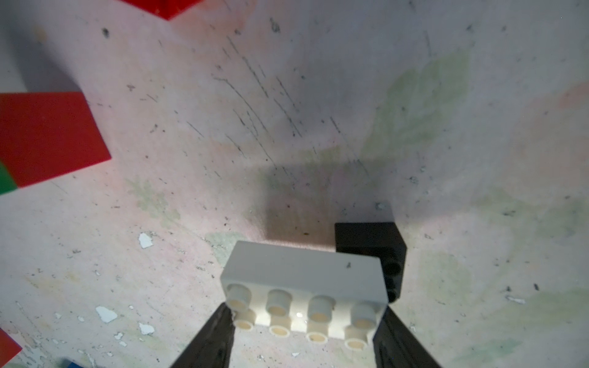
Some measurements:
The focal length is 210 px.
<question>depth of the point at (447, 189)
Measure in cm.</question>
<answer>About 9.9 centimetres from the camera.</answer>
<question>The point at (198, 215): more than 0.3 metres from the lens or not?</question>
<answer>No.</answer>
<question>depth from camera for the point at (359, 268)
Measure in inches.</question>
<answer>That's 3.2 inches.</answer>
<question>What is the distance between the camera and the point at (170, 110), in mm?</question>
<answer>Roughly 101 millimetres from the viewpoint.</answer>
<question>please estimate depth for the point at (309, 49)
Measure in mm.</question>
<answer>It's 84 millimetres away.</answer>
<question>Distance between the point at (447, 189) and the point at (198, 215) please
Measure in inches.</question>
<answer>approx 5.3 inches</answer>
